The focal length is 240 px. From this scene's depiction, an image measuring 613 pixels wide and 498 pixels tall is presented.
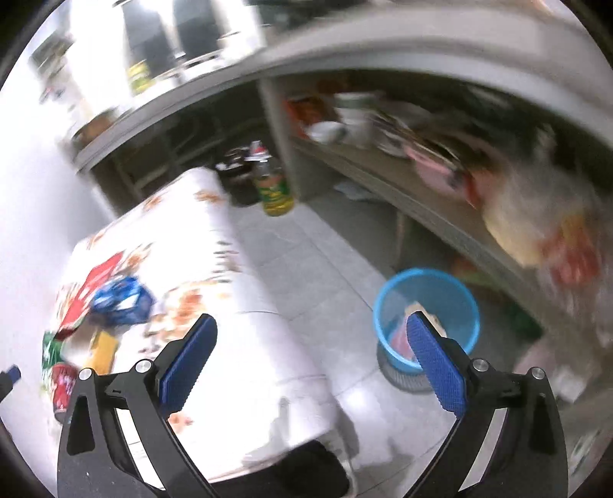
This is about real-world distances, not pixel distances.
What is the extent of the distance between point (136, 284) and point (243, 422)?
9.11 inches

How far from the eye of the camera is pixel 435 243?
80.7 cm

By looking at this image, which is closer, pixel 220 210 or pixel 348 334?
pixel 220 210

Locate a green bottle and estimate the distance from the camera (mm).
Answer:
(274, 188), 1048 mm

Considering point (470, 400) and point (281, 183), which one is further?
point (281, 183)

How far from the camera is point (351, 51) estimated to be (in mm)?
322

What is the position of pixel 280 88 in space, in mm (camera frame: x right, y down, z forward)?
(-130, -658, 778)

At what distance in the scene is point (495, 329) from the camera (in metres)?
0.526

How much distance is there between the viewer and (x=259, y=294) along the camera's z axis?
288 millimetres

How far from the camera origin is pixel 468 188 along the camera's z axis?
1.029 ft

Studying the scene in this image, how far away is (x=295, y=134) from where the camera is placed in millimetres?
916

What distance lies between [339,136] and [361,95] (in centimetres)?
17.7

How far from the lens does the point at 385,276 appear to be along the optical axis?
78.5cm

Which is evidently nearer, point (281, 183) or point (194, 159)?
point (281, 183)

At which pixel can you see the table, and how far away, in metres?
(249, 326), 0.235 metres

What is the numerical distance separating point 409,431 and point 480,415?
1.979ft

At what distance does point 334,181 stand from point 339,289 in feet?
2.039

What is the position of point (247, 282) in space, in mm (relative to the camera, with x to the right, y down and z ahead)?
(-85, 40, 296)

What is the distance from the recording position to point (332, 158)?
745 mm

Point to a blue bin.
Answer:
[425,307]
